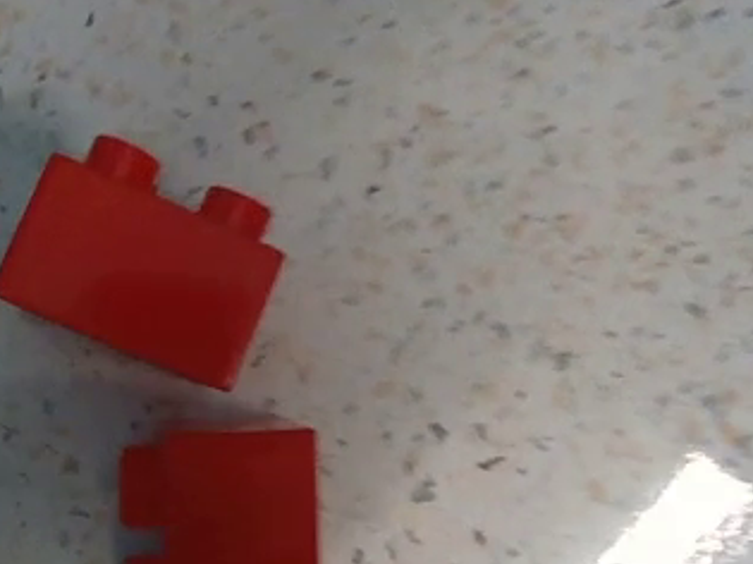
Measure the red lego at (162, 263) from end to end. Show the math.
Actual span ≈ 3.1 cm
Edge pixels: (28, 206), (263, 306)
Apparent span = √((263 - 28)² + (306 - 206)²) = 255 px
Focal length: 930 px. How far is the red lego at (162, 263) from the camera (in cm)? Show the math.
Distance from the camera = focal length × actual span / apparent span = 930 × 3.1 / 255 = 11.3 cm
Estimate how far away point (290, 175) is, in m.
0.149
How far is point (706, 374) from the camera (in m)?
0.159
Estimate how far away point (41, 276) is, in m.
0.112
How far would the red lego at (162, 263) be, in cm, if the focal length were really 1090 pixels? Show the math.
Distance from the camera = focal length × actual span / apparent span = 1090 × 3.1 / 255 = 13.3 cm
